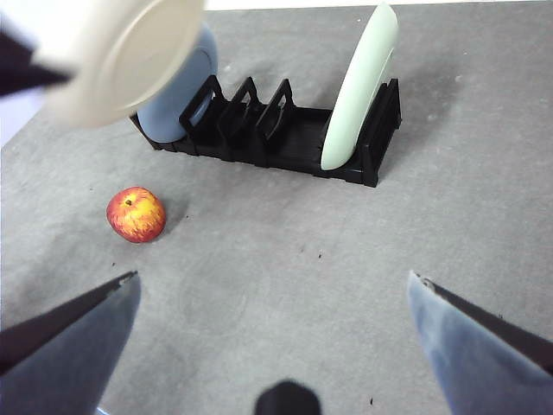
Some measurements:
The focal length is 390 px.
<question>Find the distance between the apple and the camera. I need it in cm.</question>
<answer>The depth of the apple is 51.5 centimetres.</answer>
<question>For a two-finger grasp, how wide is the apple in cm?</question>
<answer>For the apple, the width is 6.7 centimetres.</answer>
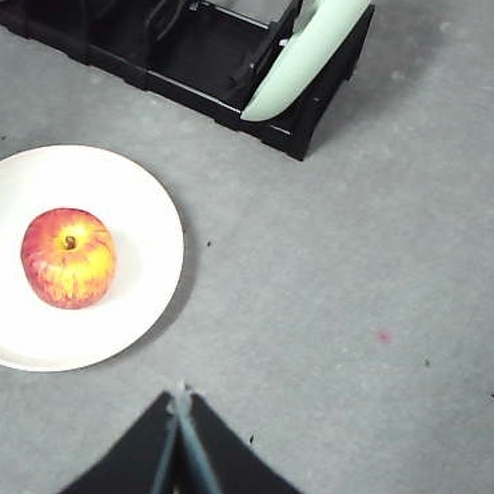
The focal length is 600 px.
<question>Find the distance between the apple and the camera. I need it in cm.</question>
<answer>The depth of the apple is 43.7 centimetres.</answer>
